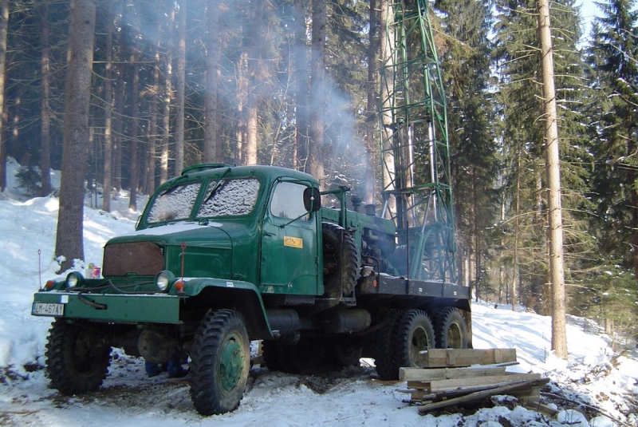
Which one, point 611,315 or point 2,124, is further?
point 2,124

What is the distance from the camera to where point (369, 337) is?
9.16m

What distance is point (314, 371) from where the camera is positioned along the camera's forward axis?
30.5ft

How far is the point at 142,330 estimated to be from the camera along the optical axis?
5.81 m

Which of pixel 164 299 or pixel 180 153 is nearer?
pixel 164 299

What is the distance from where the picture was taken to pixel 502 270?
40.7m

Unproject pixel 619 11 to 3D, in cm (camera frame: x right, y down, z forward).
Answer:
(1237, -831, 2241)

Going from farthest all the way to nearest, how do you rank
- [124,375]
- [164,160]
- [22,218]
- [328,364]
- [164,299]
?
[164,160]
[22,218]
[328,364]
[124,375]
[164,299]

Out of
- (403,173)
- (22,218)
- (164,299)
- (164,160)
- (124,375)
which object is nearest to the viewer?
(164,299)

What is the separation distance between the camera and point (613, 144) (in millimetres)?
21453

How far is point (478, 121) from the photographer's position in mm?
25125

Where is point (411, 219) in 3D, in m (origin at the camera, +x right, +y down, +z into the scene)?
(2.50, 0.17, 14.75)

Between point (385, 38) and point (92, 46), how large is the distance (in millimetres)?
10426

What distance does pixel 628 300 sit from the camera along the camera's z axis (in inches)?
749

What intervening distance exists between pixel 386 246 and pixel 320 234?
3.09 meters

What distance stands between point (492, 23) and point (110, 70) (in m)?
20.2

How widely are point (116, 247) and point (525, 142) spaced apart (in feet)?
71.6

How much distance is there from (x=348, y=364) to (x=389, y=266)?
2060mm

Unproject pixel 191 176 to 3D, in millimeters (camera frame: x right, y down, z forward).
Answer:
(-1761, -508, 7531)

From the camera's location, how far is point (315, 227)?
25.2 feet

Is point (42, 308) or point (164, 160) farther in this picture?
point (164, 160)

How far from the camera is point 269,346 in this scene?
8984 millimetres

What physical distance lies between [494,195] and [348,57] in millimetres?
10283
